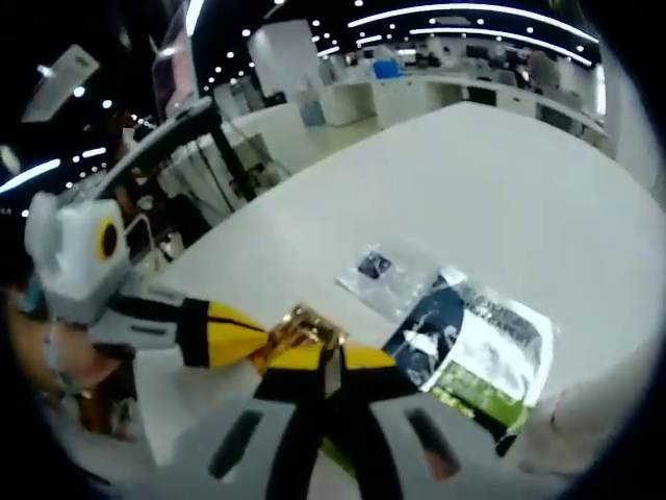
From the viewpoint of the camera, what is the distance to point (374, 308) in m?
0.153

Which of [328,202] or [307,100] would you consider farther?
[307,100]

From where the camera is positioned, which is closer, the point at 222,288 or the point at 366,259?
the point at 366,259

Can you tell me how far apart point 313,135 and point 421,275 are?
10.802 ft

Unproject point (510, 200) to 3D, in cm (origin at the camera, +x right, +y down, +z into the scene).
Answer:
(20.8, -5.7, 18.9)

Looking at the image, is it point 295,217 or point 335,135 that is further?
point 335,135

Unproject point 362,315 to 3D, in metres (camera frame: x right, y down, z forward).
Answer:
(0.021, 0.048, 0.152)

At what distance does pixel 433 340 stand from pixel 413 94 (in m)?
2.488

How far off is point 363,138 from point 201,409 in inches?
109.30

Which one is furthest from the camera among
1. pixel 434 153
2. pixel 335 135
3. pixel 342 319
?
pixel 335 135

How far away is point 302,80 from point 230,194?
287.5 centimetres

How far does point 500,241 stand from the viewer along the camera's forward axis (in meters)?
0.159

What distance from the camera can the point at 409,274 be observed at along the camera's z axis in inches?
6.50

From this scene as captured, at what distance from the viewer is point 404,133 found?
1.274 feet

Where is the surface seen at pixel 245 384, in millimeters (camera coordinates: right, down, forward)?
(-66, 101, 130)

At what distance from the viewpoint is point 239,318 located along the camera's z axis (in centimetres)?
14.6

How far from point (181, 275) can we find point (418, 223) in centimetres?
30.0

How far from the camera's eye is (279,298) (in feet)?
0.593

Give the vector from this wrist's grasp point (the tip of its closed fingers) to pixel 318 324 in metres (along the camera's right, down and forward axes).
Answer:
(-0.022, 0.000, 0.026)

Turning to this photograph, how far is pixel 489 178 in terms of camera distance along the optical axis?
0.225m

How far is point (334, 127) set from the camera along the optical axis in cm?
303.7

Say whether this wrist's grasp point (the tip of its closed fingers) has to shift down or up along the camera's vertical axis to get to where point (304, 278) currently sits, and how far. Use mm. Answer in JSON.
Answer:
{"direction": "up", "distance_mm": 29}

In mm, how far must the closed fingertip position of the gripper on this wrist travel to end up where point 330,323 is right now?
28

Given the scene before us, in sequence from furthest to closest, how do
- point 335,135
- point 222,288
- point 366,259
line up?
point 335,135
point 222,288
point 366,259

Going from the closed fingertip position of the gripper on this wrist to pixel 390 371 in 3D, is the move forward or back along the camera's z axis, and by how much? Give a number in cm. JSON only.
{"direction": "back", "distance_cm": 5.2}

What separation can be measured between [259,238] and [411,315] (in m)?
0.190

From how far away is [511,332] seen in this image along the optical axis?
103 mm
